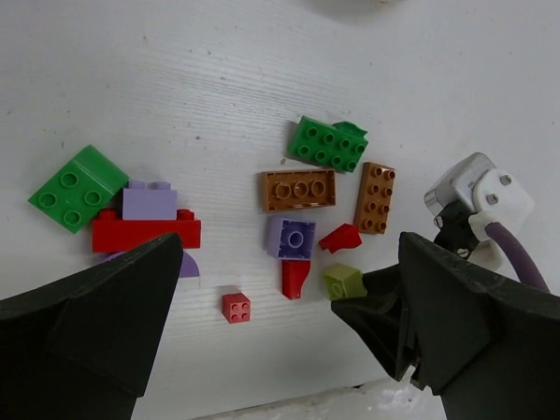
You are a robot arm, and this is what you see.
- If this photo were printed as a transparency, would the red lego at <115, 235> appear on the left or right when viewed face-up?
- Left
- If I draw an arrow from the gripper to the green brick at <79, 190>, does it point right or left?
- Left
